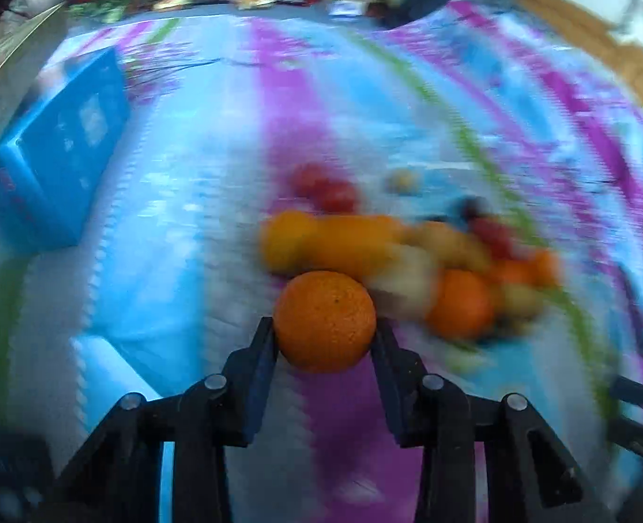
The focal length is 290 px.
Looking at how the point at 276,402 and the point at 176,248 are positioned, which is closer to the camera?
the point at 276,402

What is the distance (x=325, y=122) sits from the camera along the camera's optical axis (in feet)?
0.882

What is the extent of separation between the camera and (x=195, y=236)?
0.522 ft

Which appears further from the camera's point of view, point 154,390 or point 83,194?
point 83,194

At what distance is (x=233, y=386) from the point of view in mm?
76

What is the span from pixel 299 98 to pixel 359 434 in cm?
31.7

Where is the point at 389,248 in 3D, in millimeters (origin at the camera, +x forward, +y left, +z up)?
(146, -35, 7)

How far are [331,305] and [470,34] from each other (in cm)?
83.8

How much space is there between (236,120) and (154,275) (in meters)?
0.168

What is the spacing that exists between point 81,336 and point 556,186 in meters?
0.582

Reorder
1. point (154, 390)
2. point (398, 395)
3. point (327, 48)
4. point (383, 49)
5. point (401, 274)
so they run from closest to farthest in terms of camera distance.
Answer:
point (398, 395) → point (154, 390) → point (401, 274) → point (327, 48) → point (383, 49)

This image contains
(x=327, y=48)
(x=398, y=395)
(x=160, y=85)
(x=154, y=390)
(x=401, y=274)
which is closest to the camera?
(x=398, y=395)

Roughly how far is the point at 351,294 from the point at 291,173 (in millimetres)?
129

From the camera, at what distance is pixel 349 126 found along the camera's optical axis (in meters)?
0.274

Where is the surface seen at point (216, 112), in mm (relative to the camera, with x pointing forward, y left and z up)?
(237, 100, 142)

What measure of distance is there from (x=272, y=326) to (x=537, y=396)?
0.642ft

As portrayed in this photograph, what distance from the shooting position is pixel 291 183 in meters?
0.200

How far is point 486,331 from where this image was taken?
6.26 inches

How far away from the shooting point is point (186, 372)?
118 millimetres

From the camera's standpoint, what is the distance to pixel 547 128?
1.360 ft

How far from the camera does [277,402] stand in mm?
124

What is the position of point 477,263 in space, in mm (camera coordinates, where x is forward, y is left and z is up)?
(168, -101, -1)

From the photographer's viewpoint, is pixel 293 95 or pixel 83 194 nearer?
pixel 83 194
